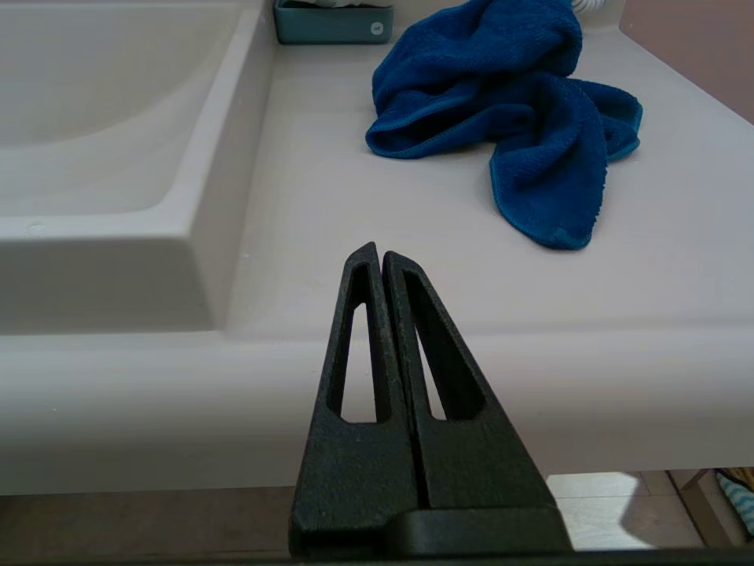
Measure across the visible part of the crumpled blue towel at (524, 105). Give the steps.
Real size ≈ 17.6 cm
Edge pixels: (400, 37), (620, 158)
Size in pixels = √((620 - 400)² + (158 - 37)²) = 251 px
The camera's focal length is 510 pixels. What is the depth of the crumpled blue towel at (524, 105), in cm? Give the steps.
Depth = focal length · real size / size in pixels = 510 · 17.6 / 251 = 35.8 cm
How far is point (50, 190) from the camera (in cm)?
42.2
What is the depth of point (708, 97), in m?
0.417
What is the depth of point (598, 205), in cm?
30.2
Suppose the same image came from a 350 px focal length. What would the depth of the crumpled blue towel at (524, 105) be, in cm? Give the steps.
Depth = focal length · real size / size in pixels = 350 · 17.6 / 251 = 24.5 cm
